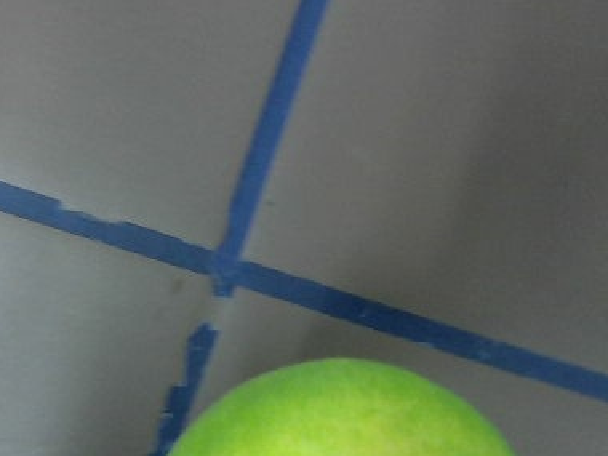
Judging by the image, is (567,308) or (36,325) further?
(567,308)

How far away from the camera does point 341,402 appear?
126 mm

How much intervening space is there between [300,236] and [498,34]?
0.10m

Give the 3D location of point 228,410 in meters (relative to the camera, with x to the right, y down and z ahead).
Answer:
(-0.014, 0.033, 0.133)

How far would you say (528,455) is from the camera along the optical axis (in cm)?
28.4

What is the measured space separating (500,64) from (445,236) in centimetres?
6.6

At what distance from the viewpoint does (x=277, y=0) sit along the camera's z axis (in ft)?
0.89

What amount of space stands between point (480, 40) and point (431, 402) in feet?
0.59

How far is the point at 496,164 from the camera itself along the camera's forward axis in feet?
0.92

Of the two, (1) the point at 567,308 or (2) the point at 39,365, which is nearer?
(2) the point at 39,365

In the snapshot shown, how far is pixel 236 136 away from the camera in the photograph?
271 mm

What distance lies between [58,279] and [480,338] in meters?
0.16

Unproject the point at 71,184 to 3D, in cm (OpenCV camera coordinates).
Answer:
(-8.3, -1.5, 26.5)

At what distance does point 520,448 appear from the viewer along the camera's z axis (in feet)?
0.93

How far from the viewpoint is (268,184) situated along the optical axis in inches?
10.73

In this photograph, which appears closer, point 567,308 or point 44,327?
point 44,327

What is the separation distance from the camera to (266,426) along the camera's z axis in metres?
0.12

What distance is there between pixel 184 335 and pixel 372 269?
0.241 feet

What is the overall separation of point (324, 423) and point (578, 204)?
0.20 meters

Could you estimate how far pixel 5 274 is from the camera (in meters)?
0.26

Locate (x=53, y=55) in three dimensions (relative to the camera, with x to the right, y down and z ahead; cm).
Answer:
(-8.8, -6.1, 26.4)
